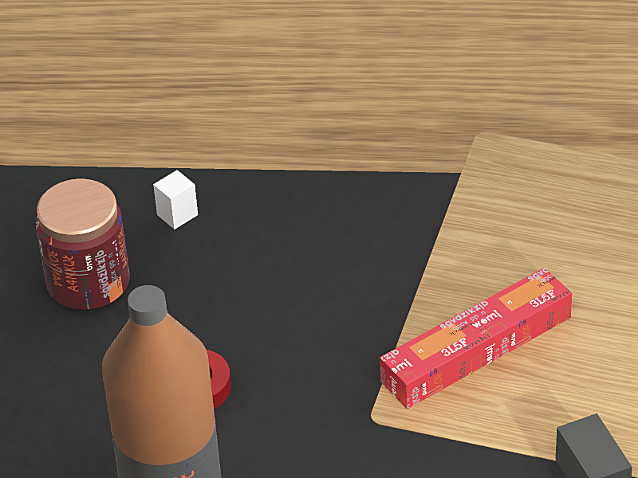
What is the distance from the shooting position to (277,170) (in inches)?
96.99

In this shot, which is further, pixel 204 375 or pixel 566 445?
pixel 566 445

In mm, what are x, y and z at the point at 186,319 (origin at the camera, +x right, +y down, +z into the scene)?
(-129, 79, 2322)

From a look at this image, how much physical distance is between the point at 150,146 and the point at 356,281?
1.39 meters

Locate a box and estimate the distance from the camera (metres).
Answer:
[475, 338], 2.240 metres

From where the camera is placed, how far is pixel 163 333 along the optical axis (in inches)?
75.84

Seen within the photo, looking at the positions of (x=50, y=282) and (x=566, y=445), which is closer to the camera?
(x=566, y=445)

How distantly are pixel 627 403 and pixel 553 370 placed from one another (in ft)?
0.26

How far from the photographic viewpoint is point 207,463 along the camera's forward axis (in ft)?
6.64

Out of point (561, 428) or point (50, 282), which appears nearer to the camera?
point (561, 428)

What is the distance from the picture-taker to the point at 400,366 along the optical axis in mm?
2219

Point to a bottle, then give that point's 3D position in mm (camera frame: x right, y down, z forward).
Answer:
(159, 395), at (-129, 127, 1938)

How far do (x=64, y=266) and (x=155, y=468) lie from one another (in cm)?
35.0

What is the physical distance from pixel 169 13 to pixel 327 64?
0.958 feet

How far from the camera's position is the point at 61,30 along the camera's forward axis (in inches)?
153.46

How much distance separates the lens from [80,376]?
7.466 ft

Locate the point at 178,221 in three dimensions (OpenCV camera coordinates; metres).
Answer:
(-0.141, -0.018, 2.406)

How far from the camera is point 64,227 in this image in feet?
7.43

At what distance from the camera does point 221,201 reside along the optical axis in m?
2.44
